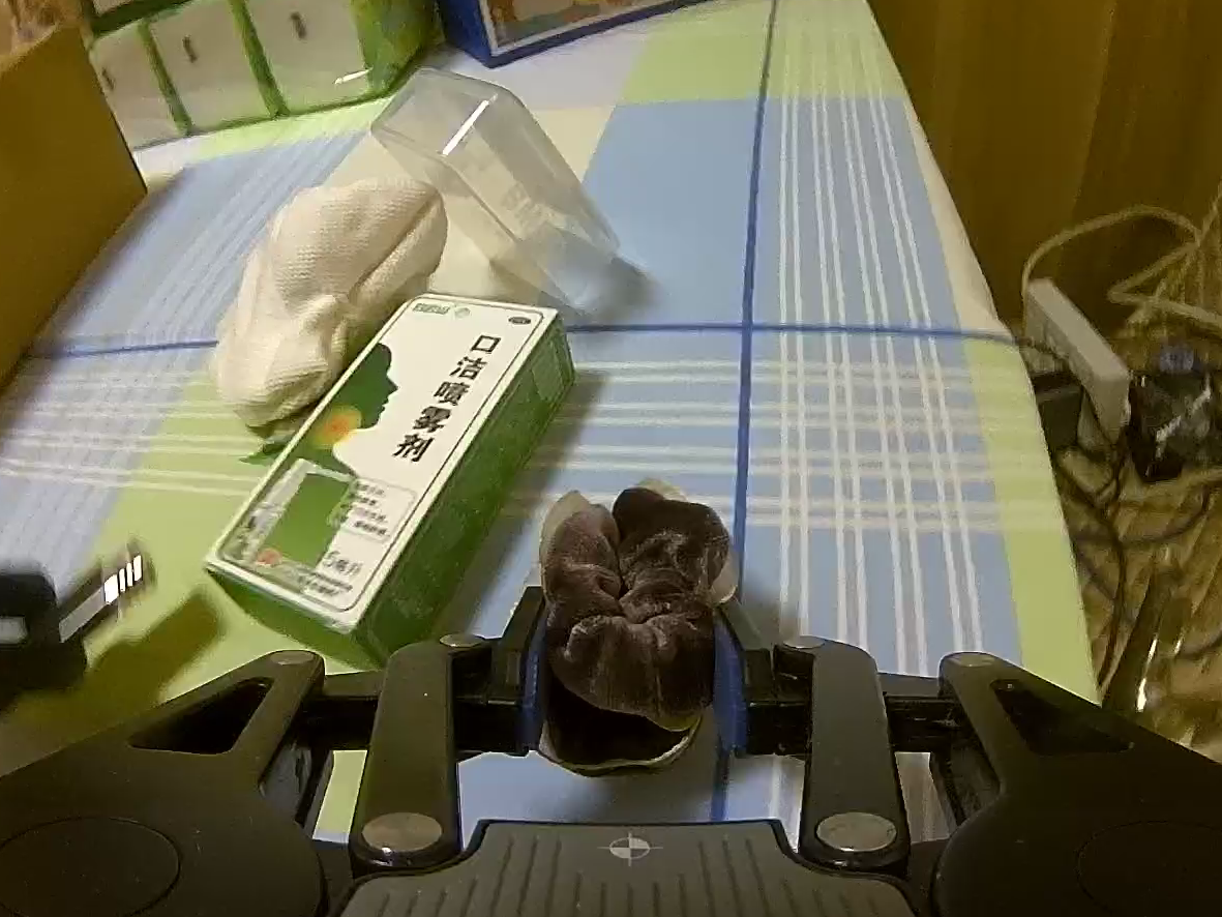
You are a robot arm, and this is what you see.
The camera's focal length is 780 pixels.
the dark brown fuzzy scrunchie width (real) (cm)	2.8
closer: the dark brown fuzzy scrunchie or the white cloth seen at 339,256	dark brown fuzzy scrunchie
